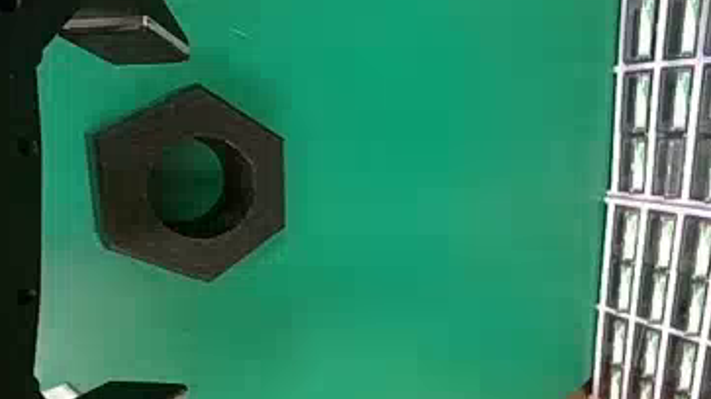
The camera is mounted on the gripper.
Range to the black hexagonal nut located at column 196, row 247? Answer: 21.0 centimetres
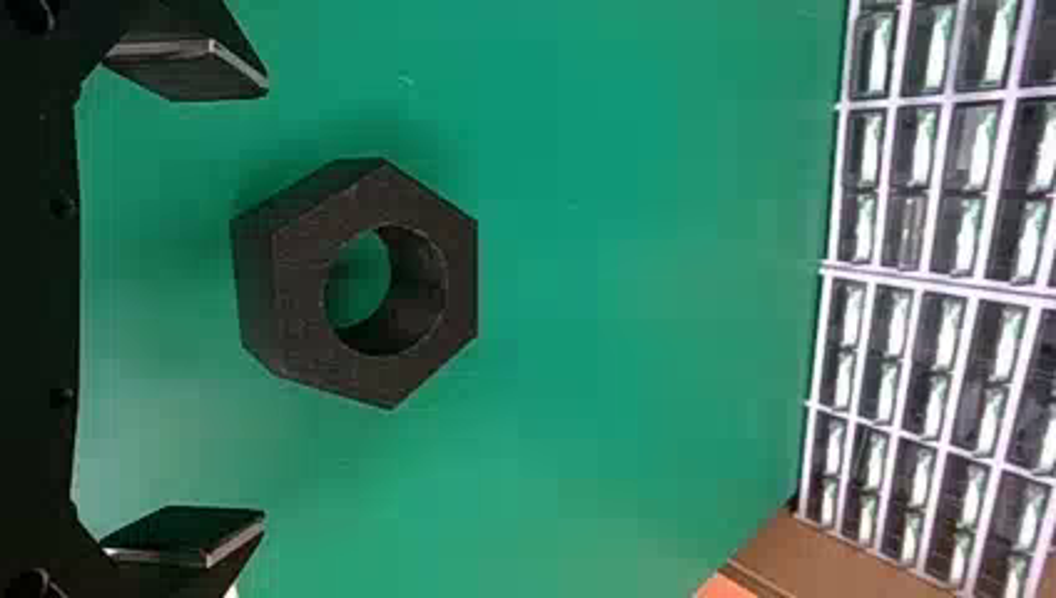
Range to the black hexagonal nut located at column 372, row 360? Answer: 20.7 centimetres
